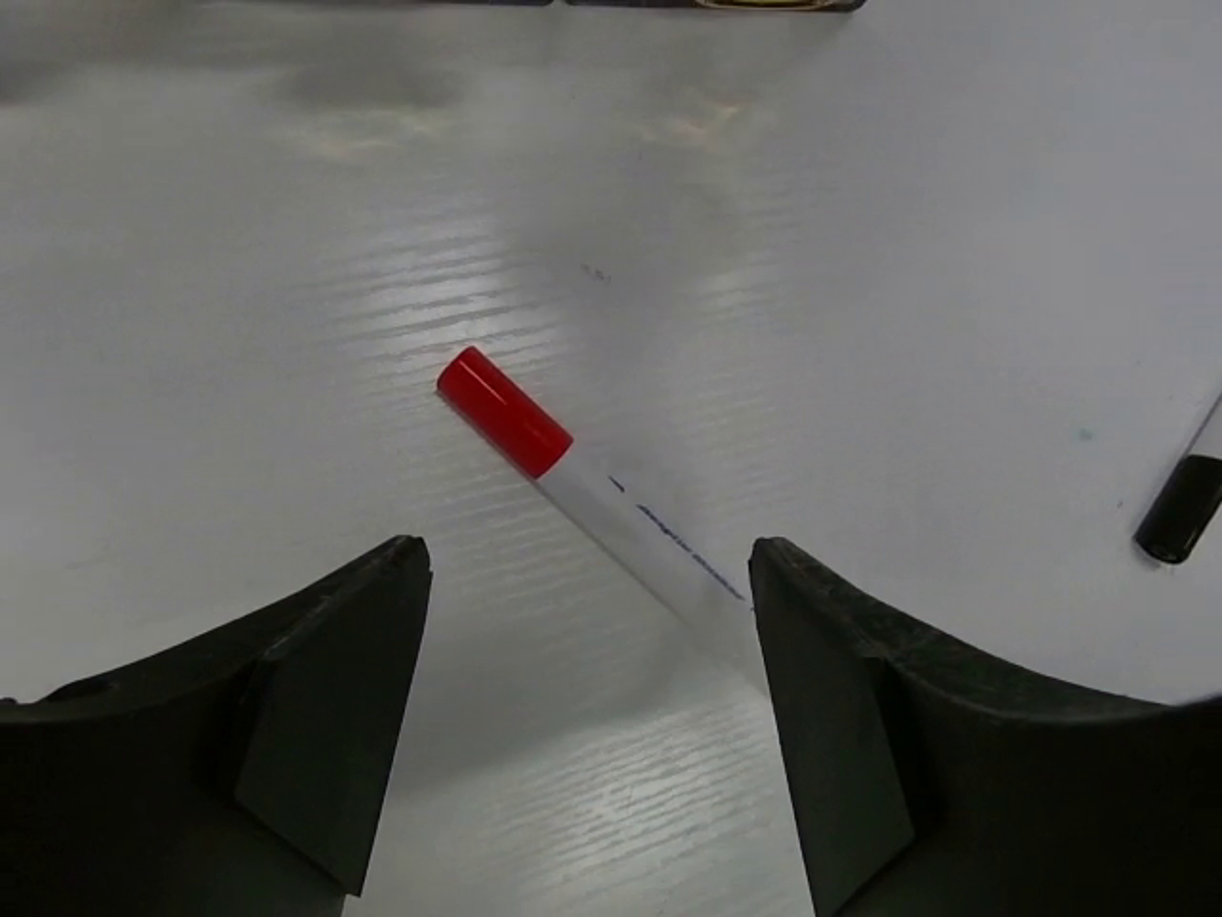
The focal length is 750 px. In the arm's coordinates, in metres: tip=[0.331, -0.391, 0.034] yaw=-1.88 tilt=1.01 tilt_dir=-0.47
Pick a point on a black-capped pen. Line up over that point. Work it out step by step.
Black-capped pen: at (1179, 507)
Spot straight below the gripper: (570, 550)
Error right in the picture ≈ 0.167 m
Error up in the picture ≈ 0.009 m
Picture right, in the arm's axes = (cos(yaw), sin(yaw)) = (cos(-1.88), sin(-1.88)) = (-0.304, -0.953)
Picture up, in the arm's axes = (-sin(yaw), cos(yaw)) = (0.953, -0.304)
Move = error right × picture right + error up × picture up = 0.167 × (-0.304, -0.953) + 0.009 × (0.953, -0.304) = (-0.042, -0.162) m
Target = tip + move = (0.331, -0.391) + (-0.042, -0.162) = (0.289, -0.553) m
Distance to move = √((-0.042)² + (-0.162)²) = 0.167 m
Lined up already (within 0.02 m)? 0.167 ≥ 0.02, so no
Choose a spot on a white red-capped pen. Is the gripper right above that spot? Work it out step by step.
White red-capped pen: at (573, 501)
Spot straight below the gripper: (570, 550)
Error right in the picture ≈ 0.001 m
Error up in the picture ≈ 0.011 m
Picture right, in the arm's axes = (cos(yaw), sin(yaw)) = (cos(-1.88), sin(-1.88)) = (-0.304, -0.953)
Picture up, in the arm's axes = (-sin(yaw), cos(yaw)) = (0.953, -0.304)
Move = error right × picture right + error up × picture up = 0.001 × (-0.304, -0.953) + 0.011 × (0.953, -0.304) = (0.010, -0.004) m
Target = tip + move = (0.331, -0.391) + (0.010, -0.004) = (0.341, -0.395) m
Distance to move = √(0.010² + (-0.004)²) = 0.011 m
Lined up (within 0.02 m)? 0.011 < 0.02, so yes
